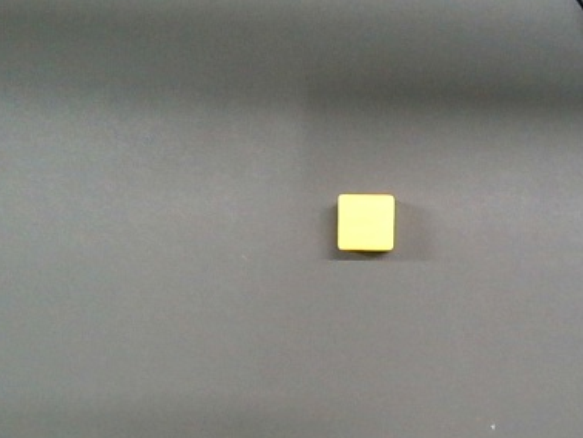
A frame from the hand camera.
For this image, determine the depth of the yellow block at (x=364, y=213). Maybe 544 millimetres.
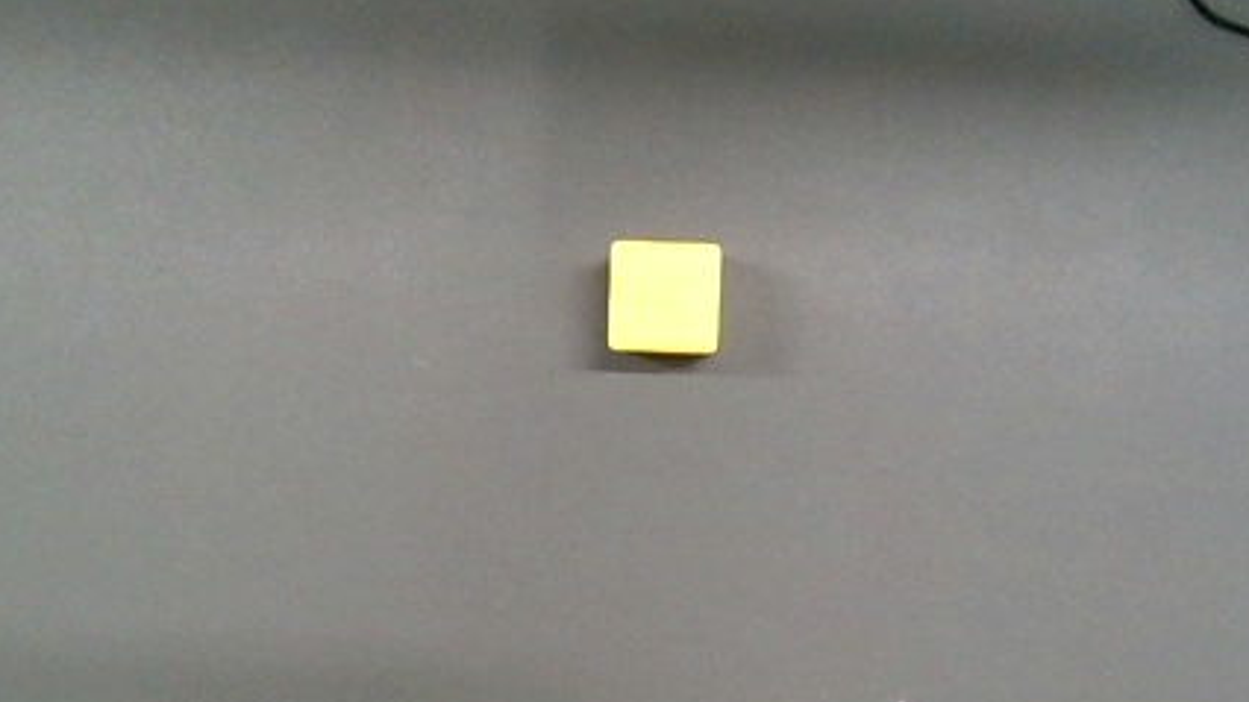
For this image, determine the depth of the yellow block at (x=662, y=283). Maybe 522 millimetres.
